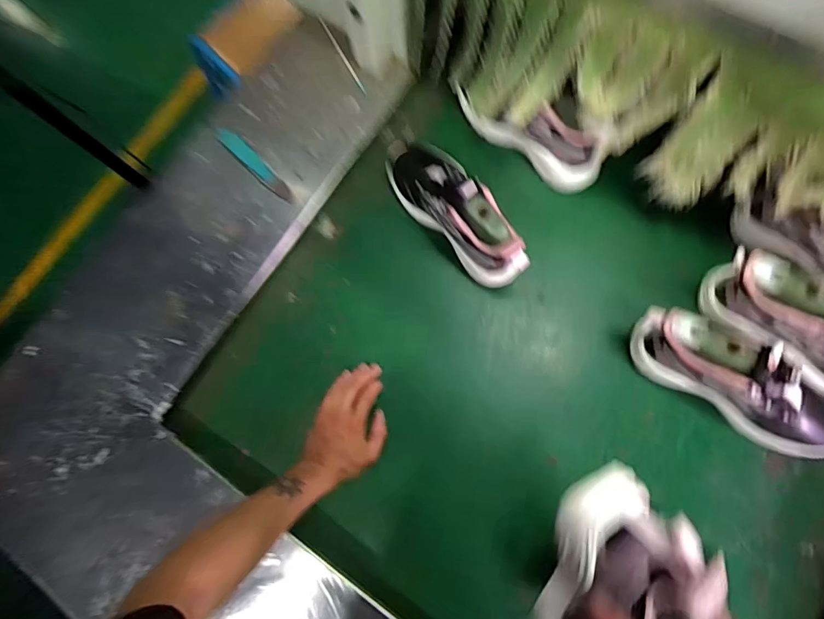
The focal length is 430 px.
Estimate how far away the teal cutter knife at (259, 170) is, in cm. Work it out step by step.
Opposite edges: (218, 129), (292, 201)
Actual span across the view ≈ 15.9 cm
Span in the image = √((292 − 218)² + (201 − 129)²) = 103 px
Distance = focal length × actual span ÷ span in the image = 430 × 15.9 ÷ 103 = 66.4 cm
